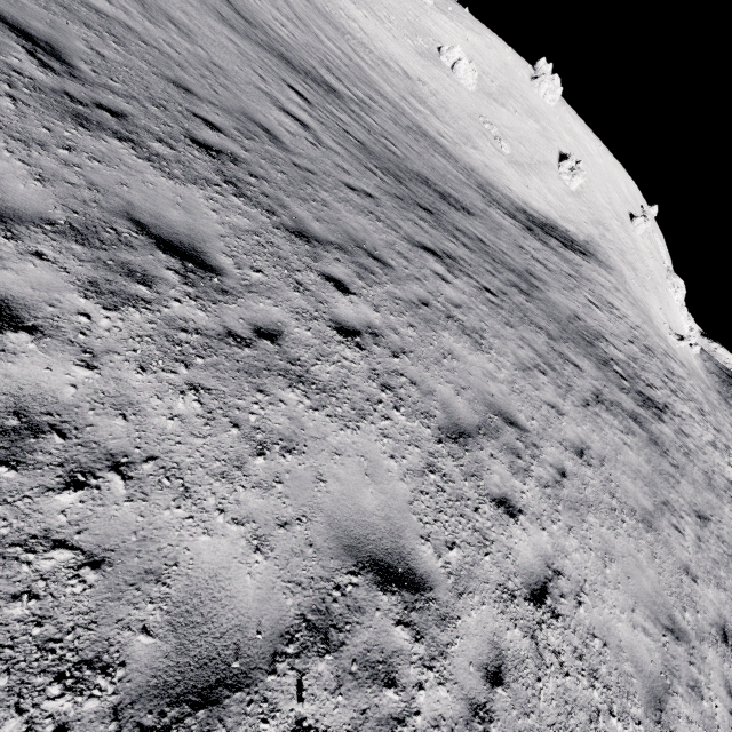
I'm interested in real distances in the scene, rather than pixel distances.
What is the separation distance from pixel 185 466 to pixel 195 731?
5.11ft

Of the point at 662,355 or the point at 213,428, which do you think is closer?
the point at 213,428

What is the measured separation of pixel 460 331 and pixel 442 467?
378 cm

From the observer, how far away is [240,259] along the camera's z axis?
482cm

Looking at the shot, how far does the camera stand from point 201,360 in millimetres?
3496

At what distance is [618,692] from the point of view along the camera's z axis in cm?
434

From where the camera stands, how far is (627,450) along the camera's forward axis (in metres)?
9.65

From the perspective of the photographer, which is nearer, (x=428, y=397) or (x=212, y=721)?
(x=212, y=721)

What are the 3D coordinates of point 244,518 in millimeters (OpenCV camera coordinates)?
(-955, 1197, 2869)

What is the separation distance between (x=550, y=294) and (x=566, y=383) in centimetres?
775

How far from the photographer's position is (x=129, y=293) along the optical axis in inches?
137

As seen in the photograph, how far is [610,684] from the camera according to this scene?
14.2ft

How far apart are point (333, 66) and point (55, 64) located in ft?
67.5

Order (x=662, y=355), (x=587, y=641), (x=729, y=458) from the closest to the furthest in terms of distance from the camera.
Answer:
(x=587, y=641) < (x=729, y=458) < (x=662, y=355)

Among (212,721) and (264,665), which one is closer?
(212,721)

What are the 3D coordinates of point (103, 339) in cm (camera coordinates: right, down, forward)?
(-218, -22, 304)

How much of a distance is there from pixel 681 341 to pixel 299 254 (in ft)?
274

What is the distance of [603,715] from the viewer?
4.01 metres

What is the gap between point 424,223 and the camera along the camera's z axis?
11.5 metres

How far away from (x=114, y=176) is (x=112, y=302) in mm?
2064

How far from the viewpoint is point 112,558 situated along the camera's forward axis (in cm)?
226

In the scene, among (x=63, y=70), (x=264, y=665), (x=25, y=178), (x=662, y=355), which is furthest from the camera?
(x=662, y=355)

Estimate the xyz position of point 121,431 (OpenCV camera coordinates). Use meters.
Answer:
(-1.81, 0.49, 2.71)
